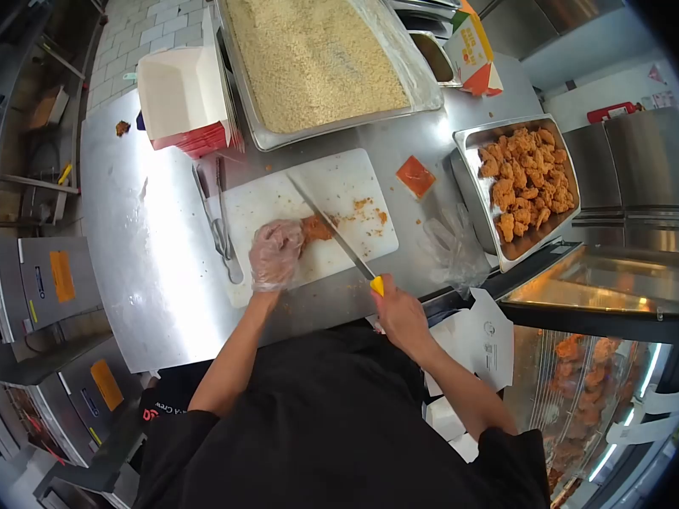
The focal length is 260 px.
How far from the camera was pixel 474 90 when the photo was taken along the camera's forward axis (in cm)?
49.4

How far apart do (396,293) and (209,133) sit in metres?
0.421

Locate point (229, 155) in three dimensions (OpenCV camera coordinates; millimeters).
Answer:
(-219, -204, 470)

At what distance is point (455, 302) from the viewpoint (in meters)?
0.572

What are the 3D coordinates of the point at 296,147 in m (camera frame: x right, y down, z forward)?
(-0.087, -0.223, 0.505)

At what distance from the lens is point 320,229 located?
48.3 centimetres

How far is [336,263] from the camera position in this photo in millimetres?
529

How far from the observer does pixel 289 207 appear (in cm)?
50.1

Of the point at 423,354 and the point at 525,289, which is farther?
the point at 525,289

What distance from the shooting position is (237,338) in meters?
0.393

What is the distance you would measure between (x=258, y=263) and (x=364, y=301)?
0.797 ft

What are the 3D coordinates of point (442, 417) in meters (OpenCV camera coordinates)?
(0.286, 0.433, 0.566)

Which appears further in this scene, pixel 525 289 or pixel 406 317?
pixel 525 289

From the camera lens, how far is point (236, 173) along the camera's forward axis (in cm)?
48.6

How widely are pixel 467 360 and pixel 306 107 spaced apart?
0.664 m

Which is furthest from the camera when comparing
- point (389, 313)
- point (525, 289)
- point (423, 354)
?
point (525, 289)

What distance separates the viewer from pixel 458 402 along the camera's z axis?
13.19 inches

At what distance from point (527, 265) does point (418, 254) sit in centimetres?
36.0

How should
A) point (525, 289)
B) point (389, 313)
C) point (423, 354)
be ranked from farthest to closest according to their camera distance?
1. point (525, 289)
2. point (389, 313)
3. point (423, 354)

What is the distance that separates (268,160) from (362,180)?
7.72 inches

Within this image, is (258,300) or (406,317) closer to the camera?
(406,317)

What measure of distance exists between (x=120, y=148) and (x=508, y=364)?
3.214 feet

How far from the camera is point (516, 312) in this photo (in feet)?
1.341
